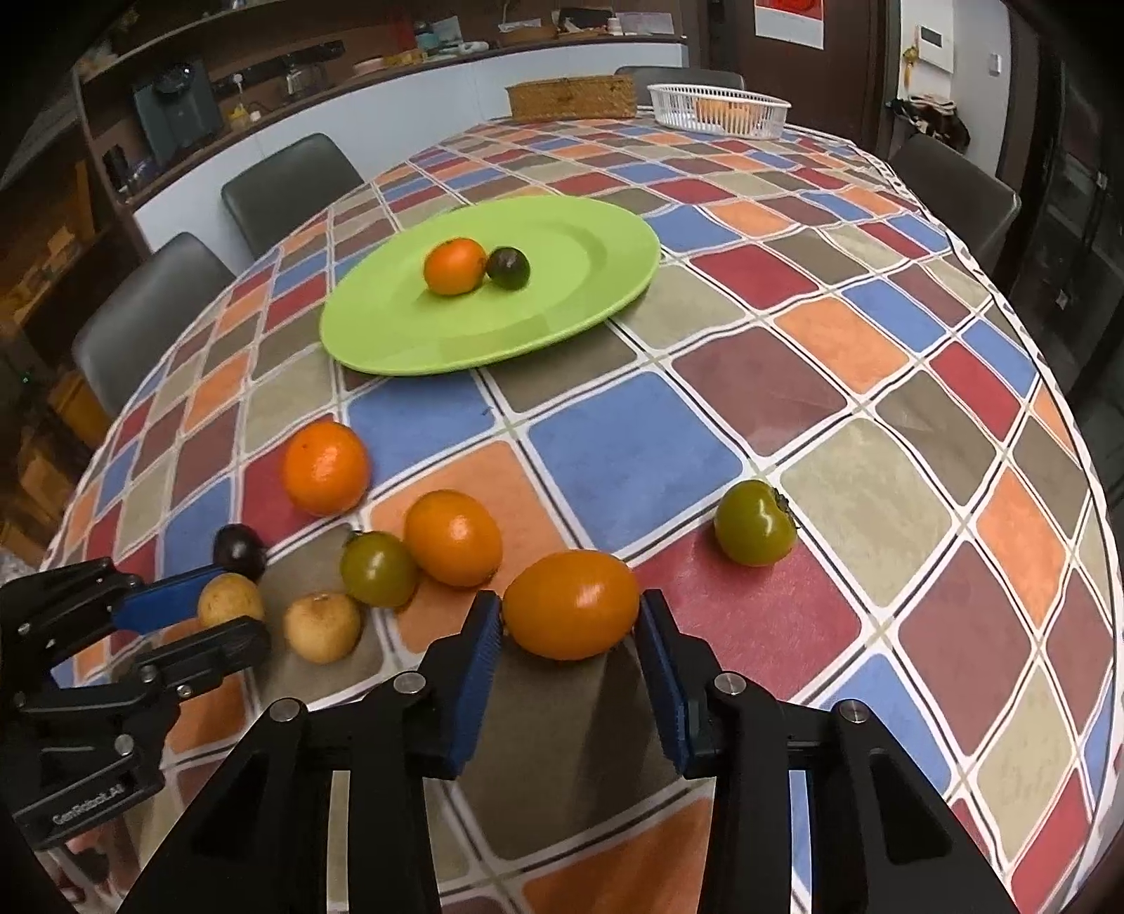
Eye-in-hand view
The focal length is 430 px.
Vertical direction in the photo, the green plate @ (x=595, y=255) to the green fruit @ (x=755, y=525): down.
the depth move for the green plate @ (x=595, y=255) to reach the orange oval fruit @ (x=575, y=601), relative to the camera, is closer
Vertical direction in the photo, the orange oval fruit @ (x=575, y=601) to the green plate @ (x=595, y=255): up.
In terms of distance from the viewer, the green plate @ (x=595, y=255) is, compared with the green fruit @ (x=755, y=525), farther.
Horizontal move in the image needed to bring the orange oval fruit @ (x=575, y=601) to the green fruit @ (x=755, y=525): right.
